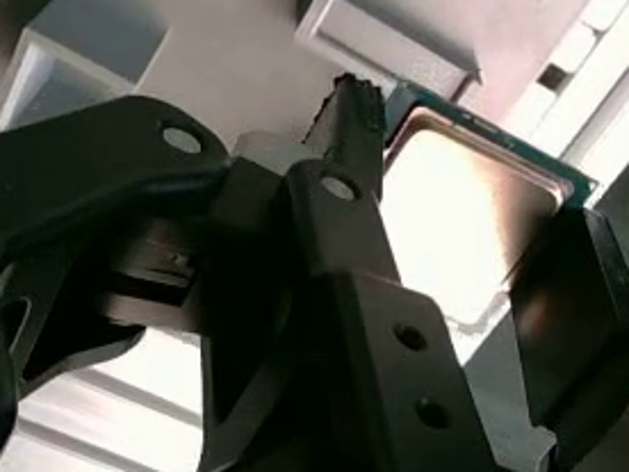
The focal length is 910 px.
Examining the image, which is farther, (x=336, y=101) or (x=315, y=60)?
(x=315, y=60)

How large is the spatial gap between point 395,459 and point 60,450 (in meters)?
0.355

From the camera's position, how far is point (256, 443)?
0.098 m

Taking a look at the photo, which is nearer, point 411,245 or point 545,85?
point 411,245

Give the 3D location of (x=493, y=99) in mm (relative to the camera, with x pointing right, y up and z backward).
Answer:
(59, 45, -294)

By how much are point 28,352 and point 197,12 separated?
20.1 cm

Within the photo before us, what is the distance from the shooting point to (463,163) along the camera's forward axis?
143 millimetres

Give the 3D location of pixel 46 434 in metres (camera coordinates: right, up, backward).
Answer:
(-0.114, -0.085, -0.396)

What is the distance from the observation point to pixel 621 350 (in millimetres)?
124

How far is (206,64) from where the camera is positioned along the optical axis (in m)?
0.294

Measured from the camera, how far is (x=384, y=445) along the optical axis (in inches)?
2.95

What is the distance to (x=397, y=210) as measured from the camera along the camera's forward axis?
0.147m

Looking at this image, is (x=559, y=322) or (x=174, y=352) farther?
(x=174, y=352)

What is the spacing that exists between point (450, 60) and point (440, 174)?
0.143 m

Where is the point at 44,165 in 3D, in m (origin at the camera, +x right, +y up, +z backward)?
(-0.028, 0.007, -0.098)

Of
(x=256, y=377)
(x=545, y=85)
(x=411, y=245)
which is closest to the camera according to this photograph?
(x=256, y=377)

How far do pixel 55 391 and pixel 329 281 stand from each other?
0.314m

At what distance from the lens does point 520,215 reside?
0.487 feet

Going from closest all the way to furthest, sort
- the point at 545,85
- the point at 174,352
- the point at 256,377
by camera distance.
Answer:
1. the point at 256,377
2. the point at 545,85
3. the point at 174,352

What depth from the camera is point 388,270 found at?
0.103 meters

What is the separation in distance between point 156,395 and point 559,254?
264mm

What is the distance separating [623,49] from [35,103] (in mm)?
187

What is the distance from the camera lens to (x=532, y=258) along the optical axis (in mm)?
153
